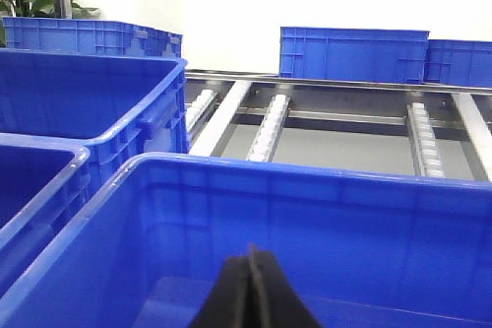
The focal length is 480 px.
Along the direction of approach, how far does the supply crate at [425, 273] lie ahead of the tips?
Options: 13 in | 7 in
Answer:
13 in
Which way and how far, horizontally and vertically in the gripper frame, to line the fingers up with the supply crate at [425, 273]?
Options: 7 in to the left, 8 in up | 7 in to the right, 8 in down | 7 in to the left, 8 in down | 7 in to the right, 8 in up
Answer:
7 in to the right, 8 in down
